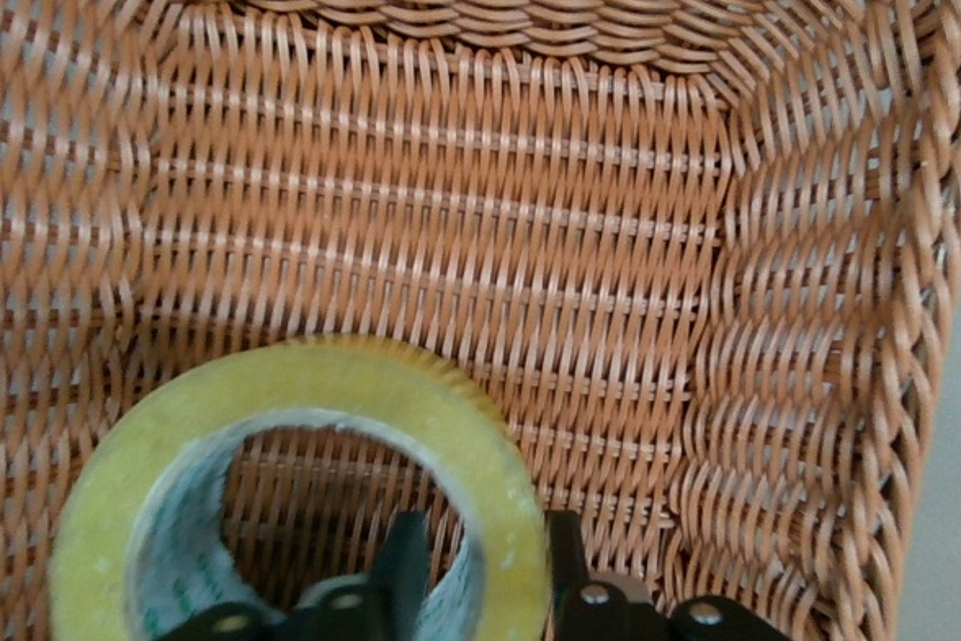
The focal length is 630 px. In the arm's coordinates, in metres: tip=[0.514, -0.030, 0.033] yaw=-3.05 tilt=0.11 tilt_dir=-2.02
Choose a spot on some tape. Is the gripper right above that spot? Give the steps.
Tape: pixel (164, 447)
Going straight down, the gripper lands at: (485, 546)
Offset right in the picture ~ -0.073 m
Offset up in the picture ~ 0.031 m
Picture right, in the arm's axes = (cos(yaw), sin(yaw)) = (cos(-3.05), sin(-3.05)) = (-0.996, -0.091)
Picture up, in the arm's axes = (-sin(yaw), cos(yaw)) = (0.091, -0.996)
Move = offset right * picture right + offset up * picture up = -0.073 * (-0.996, -0.091) + 0.031 * (0.091, -0.996) = (0.076, -0.024) m
Target = tip + move = (0.514, -0.030) + (0.076, -0.024) = (0.590, -0.054) m
Length of the move = sqrt(0.076**2 + (-0.024)**2) = 0.080 m
Lined up (within 0.02 m)? 0.080 >= 0.02, so no
